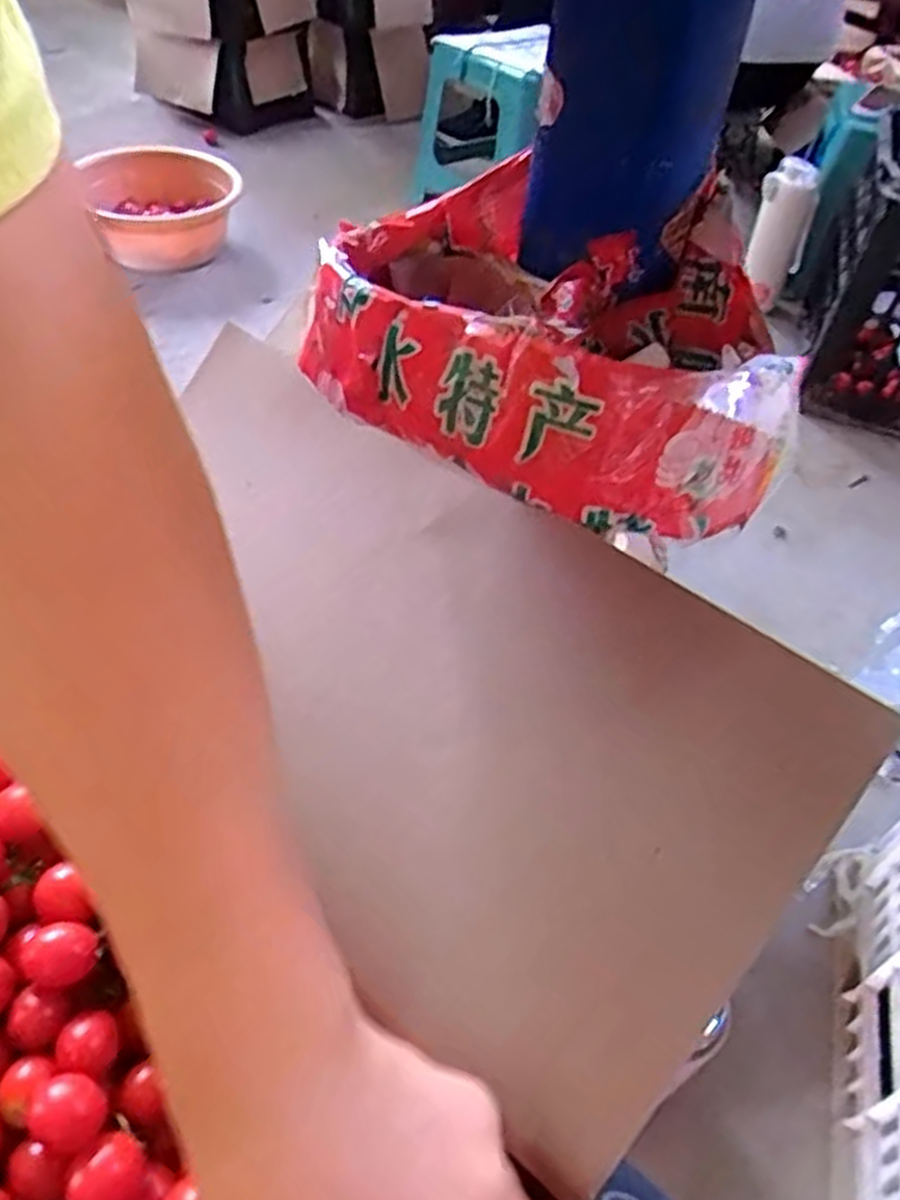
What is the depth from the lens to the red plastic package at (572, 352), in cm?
25.8
